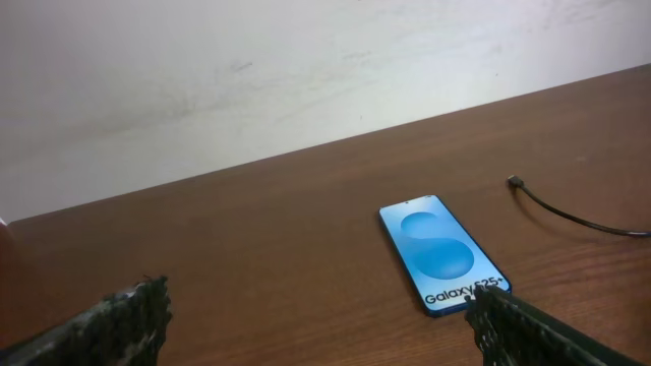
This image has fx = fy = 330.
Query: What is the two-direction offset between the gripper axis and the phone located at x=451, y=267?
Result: Right by 11.7 centimetres and down by 13.3 centimetres.
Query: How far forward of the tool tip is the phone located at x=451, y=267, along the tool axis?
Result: 17.0 centimetres.
